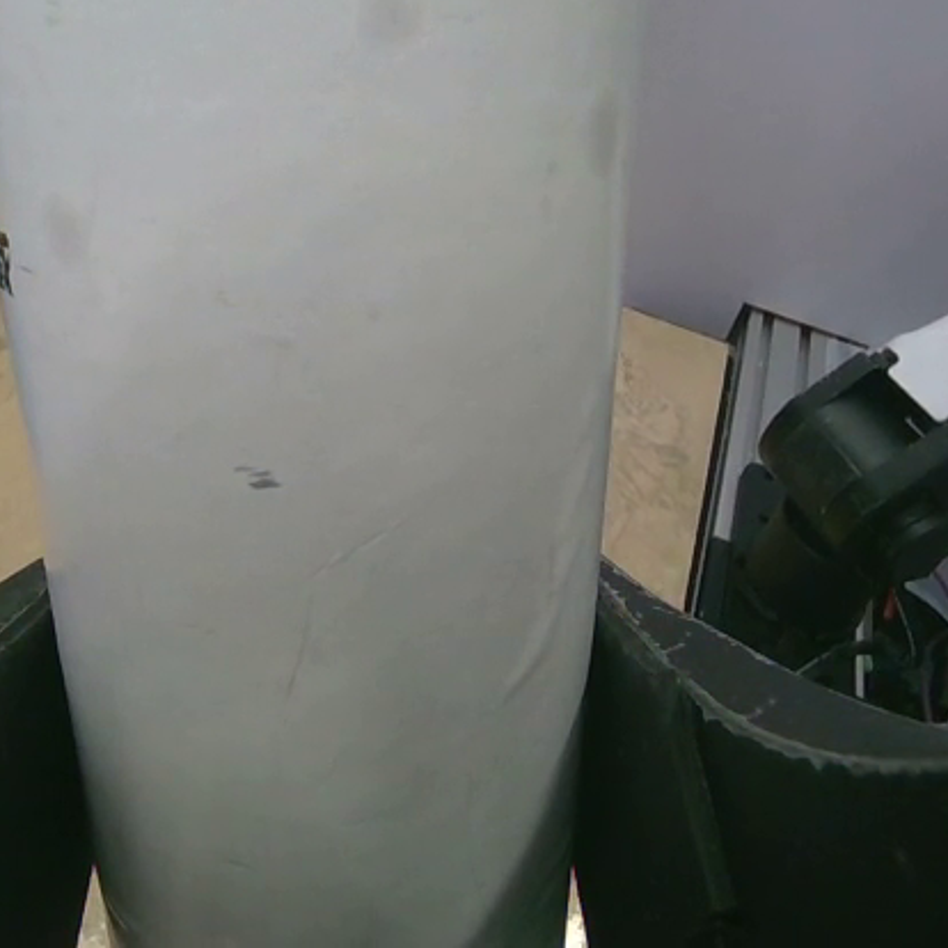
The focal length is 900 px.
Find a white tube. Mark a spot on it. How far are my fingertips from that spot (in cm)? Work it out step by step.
Where the fingertips would meet: pixel (340, 553), depth ~ 14.8 cm
White tube: pixel (301, 99), depth ~ 6.1 cm
Forward = object depth - fingertip depth = 6.1 - 14.8 = -8.7 cm
Right of the fingertips ~ 0.2 cm
Down from the fingertips ~ -4.5 cm
Straight-line distance = sqrt(forward**2 + right**2 + down**2) = sqrt((-8.7)**2 + 0.2**2 + (-4.5)**2) = 9.8 cm
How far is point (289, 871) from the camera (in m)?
0.083
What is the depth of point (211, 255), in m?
0.065
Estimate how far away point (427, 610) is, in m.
0.076
